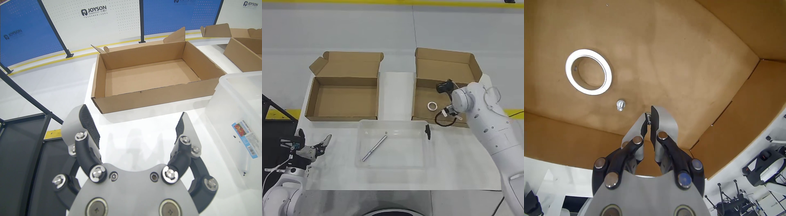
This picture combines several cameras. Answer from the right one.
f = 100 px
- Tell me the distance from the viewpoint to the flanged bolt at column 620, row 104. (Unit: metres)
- About 0.139 m.
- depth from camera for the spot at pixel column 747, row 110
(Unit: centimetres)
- About 14.2 cm.
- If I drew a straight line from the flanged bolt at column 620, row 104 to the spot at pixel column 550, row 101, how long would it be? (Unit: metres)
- About 0.098 m.
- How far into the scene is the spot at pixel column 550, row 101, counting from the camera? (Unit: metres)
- About 0.132 m.
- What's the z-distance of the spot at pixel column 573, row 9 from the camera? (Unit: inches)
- About 3.6 in.
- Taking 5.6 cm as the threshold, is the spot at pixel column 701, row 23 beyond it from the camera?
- Yes.
